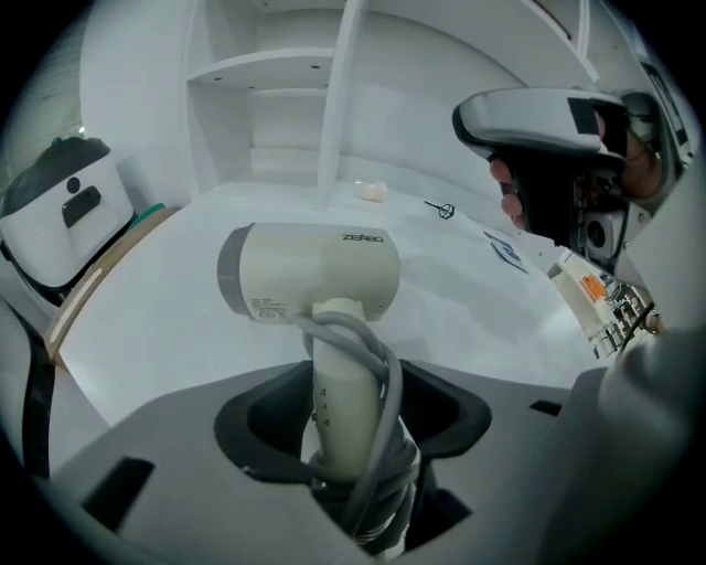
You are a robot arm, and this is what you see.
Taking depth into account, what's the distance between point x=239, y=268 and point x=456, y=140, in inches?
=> 23 in.
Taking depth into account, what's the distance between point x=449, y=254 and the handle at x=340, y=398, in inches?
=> 12 in.
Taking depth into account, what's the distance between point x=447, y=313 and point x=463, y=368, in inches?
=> 3 in.
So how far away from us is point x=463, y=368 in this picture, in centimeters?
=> 15 cm.
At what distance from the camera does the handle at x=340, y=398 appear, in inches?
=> 3 in.
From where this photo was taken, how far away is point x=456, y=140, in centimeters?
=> 34 cm.
